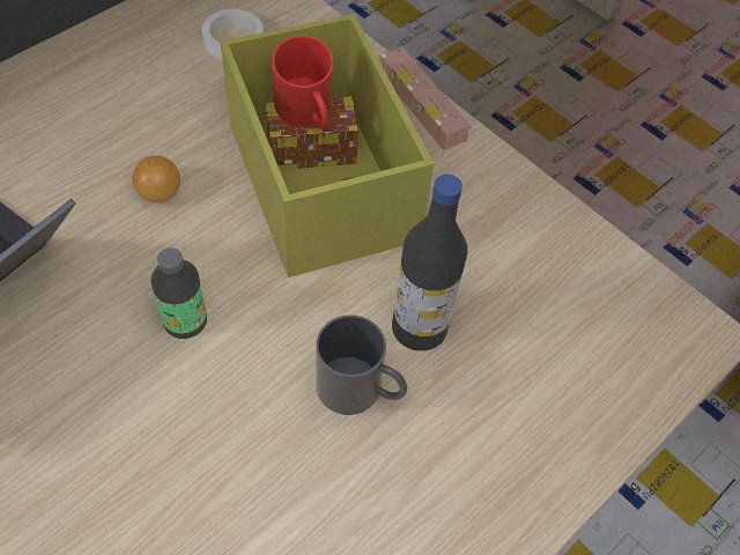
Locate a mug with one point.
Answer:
(353,355)

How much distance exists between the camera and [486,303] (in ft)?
3.930

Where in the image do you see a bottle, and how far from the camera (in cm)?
[430,271], 99.4 cm

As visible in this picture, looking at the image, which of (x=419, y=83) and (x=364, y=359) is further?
(x=419, y=83)

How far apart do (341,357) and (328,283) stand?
0.391ft

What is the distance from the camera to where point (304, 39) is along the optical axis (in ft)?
3.906

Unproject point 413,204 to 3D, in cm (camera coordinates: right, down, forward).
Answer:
(5.8, -9.9, 116.6)

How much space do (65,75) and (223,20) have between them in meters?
0.276

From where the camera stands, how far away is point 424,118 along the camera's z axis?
4.455 feet

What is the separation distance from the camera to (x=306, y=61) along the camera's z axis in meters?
1.239

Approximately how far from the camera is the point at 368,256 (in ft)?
4.038

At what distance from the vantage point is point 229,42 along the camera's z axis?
3.973 ft

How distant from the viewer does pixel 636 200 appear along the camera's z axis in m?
2.111

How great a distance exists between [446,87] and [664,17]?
0.717 m

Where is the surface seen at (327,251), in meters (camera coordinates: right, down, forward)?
(-0.058, -0.036, 1.185)

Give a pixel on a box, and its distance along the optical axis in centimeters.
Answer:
(424, 98), 135.7 centimeters

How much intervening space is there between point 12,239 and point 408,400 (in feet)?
1.941

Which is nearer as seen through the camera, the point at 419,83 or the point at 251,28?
the point at 419,83

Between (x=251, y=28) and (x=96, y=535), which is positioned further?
(x=251, y=28)

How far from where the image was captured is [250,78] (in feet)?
4.181
